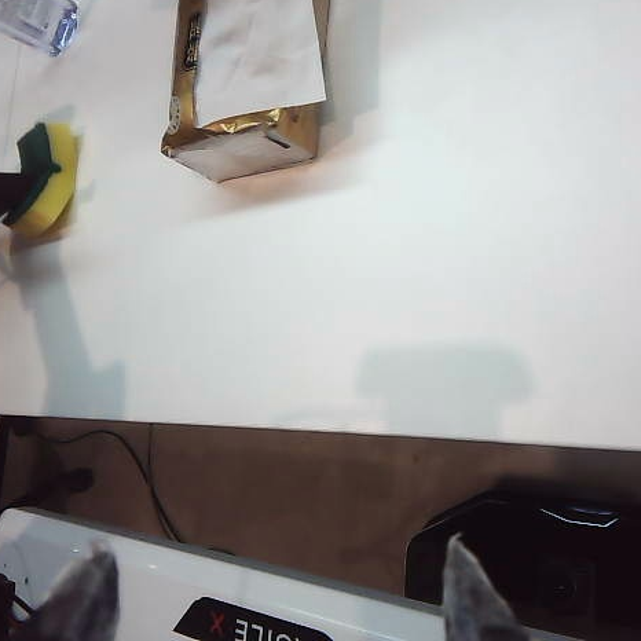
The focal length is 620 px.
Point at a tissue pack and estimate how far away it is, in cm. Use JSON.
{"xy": [271, 138], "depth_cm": 38.7}
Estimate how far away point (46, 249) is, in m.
0.610
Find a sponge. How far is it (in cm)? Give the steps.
Position in the image: (48, 146)
Edges: (33, 236), (54, 124)
Apparent size = √((54 - 33)² + (236 - 124)²) = 114 px
Physical size ≈ 10.9 cm
Depth = focal length × physical size / apparent size = 620 × 10.9 / 114 = 59.3 cm
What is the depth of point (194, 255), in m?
0.475
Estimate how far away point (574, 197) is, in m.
0.306
